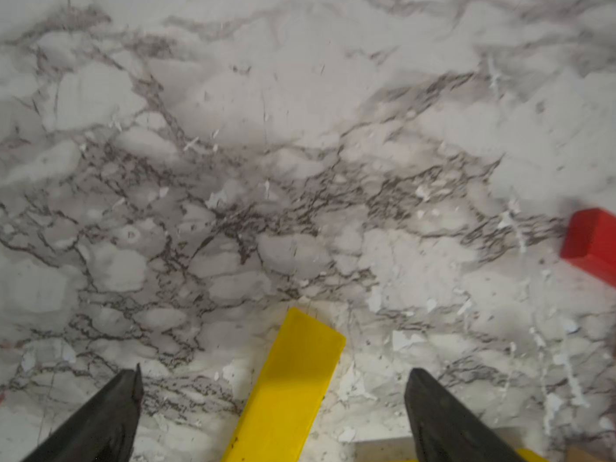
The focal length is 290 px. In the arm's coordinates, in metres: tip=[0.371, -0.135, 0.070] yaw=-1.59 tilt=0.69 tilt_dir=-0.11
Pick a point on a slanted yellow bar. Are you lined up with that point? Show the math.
Slanted yellow bar: at (290, 397)
Where the gripper would land if lowered vertically: (258, 344)
Error right in the picture ≈ 0.014 m
Error up in the picture ≈ -0.020 m
Picture right, in the arm's axes = (cos(yaw), sin(yaw)) = (cos(-1.59), sin(-1.59)) = (-0.019, -1.000)
Picture up, in the arm's axes = (-sin(yaw), cos(yaw)) = (1.000, -0.019)
Move = error right · picture right + error up · picture up = 0.014 · (-0.019, -1.000) + (-0.020) · (1.000, -0.019) = (-0.020, -0.014) m
New position = tip + move = (0.371, -0.135) + (-0.020, -0.014) = (0.351, -0.149) m
Length of the move = √((-0.020)² + (-0.014)²) = 0.024 m
Lined up (within 0.02 m)? 0.024 ≥ 0.02, so no
